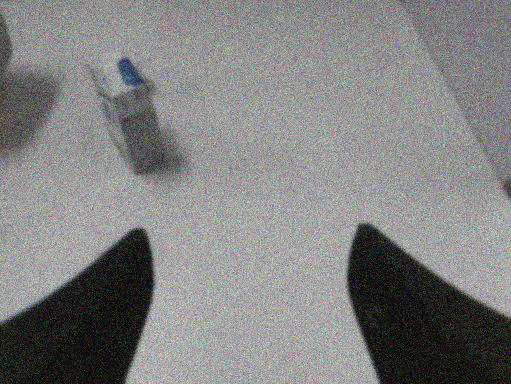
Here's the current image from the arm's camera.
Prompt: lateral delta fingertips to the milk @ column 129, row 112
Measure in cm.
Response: left by 10.4

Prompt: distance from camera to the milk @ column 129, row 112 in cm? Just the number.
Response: 34.2

